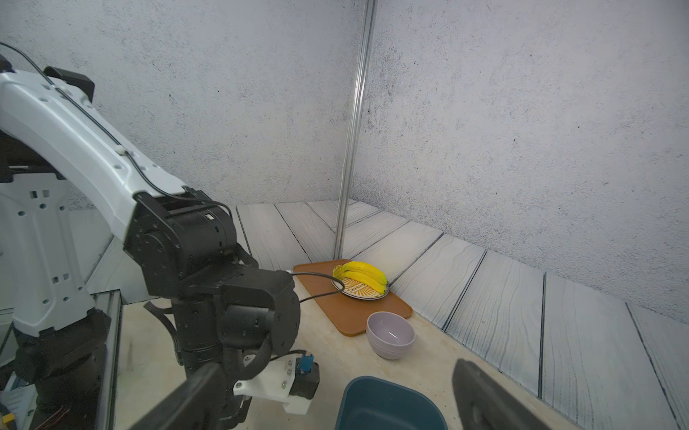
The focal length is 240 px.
Point 421,214: more than 100 cm from the lens or not?

Nope

I want to know how far point 421,398 is from the camera. [cm] Just the number.

41.1

Which has the larger depth value, point 575,156 or point 211,124?

point 211,124

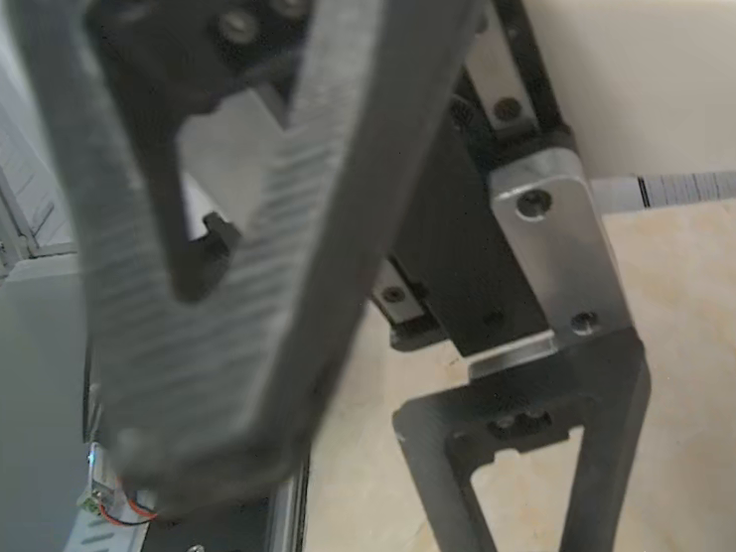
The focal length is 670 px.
Point 156,526: more than 90 cm from the lens or not?

Nope

I want to know how far point 217,7 is from the camera. [cm] Just the number.

9.0

Which has the larger depth value, point 207,343 or point 576,148?

point 576,148

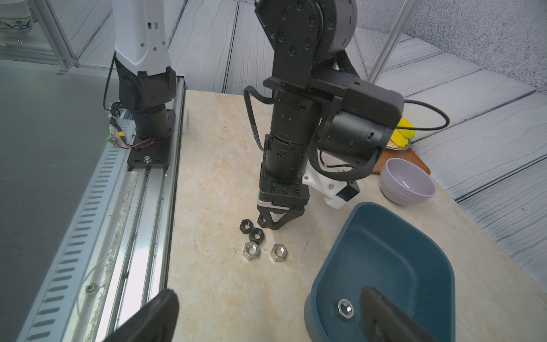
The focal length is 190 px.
Point 410,25: more than 30 cm from the lens or not?

Yep

I want to know how far point 418,214 is from the camera. [cm] Just the number.

43.8

Which has the larger depth value, point 140,80 or point 267,171?

point 140,80

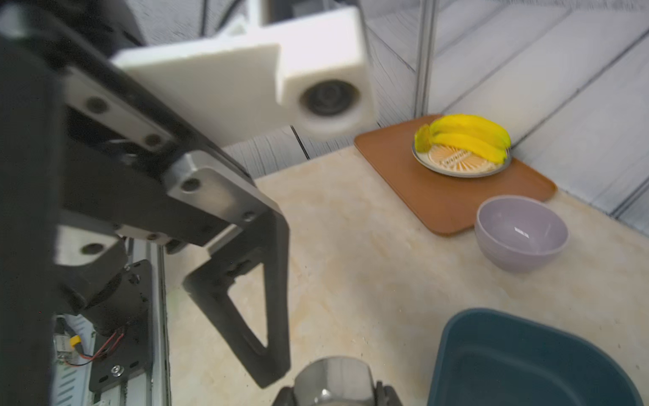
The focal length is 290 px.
Point 210,263: more than 11 cm from the lens or not?

Yep

I want to know how far point 153,347 is from the camera. [cm] Just the number.

37.5

Which has the larger depth value, point 400,241 or point 190,213?

point 400,241

